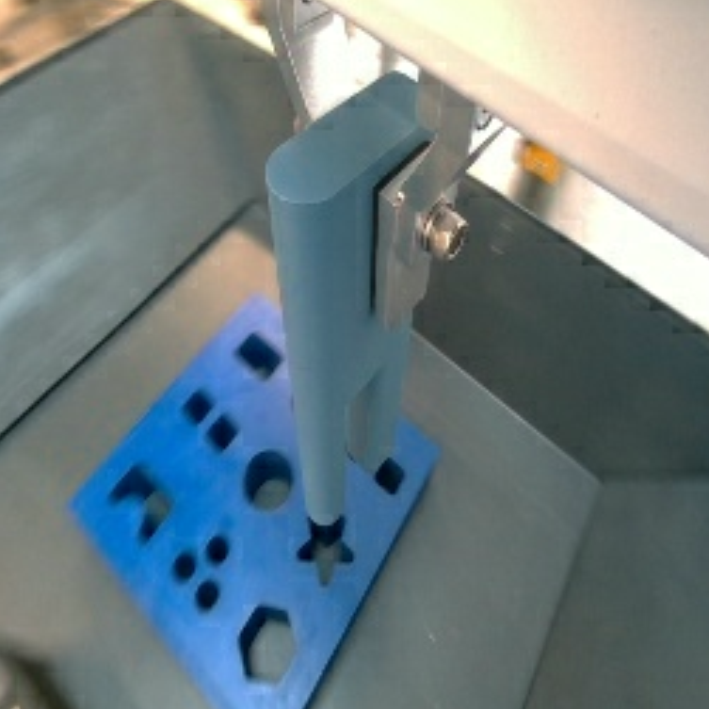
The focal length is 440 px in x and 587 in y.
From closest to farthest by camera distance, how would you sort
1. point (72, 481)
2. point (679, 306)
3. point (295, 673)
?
point (295, 673)
point (679, 306)
point (72, 481)

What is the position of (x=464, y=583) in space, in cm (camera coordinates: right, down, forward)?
(9.9, 15.5, 39.7)

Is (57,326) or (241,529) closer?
(241,529)

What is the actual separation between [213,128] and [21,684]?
1.567ft

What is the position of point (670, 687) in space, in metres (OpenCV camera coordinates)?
(0.215, 0.171, 0.301)

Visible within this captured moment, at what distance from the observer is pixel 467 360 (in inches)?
19.24

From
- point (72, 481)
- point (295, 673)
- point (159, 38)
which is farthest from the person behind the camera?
point (159, 38)

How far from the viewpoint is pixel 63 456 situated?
1.412 feet

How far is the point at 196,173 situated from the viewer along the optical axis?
553mm

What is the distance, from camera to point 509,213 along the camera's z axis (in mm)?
405

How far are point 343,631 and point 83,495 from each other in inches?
9.16

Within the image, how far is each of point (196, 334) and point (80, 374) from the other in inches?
4.95

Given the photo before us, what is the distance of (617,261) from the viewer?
1.224 feet

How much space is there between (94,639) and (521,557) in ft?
1.24

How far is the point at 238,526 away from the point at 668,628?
0.33 metres

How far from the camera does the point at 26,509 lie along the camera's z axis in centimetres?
40.6

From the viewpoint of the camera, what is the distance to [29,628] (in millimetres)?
364

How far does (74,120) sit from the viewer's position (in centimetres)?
47.6

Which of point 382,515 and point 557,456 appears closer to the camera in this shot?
point 382,515

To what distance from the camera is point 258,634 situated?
365 millimetres

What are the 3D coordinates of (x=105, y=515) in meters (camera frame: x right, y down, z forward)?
(-0.205, 0.100, 0.358)

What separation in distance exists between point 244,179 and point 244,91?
84 mm

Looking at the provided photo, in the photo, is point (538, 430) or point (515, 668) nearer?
point (515, 668)
